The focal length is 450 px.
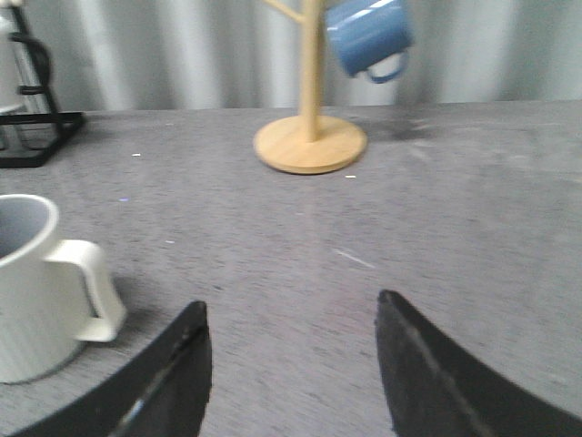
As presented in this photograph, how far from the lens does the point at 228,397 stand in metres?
0.27

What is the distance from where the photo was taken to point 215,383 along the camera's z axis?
278 mm

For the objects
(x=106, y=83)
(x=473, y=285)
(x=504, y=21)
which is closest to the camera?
(x=473, y=285)

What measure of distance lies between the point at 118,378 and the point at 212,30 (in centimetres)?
57.7

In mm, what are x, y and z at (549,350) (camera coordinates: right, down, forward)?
(165, 89, 285)

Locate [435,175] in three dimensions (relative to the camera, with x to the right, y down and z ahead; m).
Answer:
(0.152, -0.034, 0.464)

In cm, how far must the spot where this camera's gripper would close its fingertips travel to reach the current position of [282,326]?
20.2

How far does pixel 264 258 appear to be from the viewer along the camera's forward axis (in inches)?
14.63

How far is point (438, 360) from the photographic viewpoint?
0.08 metres

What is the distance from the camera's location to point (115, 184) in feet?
1.59

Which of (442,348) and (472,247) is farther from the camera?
(472,247)

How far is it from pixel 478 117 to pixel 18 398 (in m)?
0.55

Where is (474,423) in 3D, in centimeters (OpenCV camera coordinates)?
(2.5, 2.9, 6.1)

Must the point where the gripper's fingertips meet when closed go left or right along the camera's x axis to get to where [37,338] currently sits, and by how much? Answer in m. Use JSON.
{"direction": "left", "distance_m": 0.153}

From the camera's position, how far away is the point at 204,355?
10.4 cm

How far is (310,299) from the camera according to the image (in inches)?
13.01

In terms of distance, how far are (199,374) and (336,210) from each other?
330mm

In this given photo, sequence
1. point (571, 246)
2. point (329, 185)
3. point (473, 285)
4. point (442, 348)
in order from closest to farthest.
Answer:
point (442, 348) < point (473, 285) < point (571, 246) < point (329, 185)

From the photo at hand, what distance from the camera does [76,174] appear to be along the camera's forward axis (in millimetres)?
508

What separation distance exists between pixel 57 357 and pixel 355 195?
11.19 inches

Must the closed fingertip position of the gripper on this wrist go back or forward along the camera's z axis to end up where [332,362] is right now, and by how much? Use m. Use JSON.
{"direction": "forward", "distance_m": 0.169}

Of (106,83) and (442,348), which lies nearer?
(442,348)

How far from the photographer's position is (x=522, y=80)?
0.61 meters

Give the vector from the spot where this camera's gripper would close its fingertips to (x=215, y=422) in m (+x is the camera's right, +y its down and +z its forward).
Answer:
(-0.044, 0.091, 0.141)

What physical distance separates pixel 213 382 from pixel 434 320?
6.04 inches

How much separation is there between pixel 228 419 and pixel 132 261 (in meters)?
0.17

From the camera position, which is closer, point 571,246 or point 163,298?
point 163,298
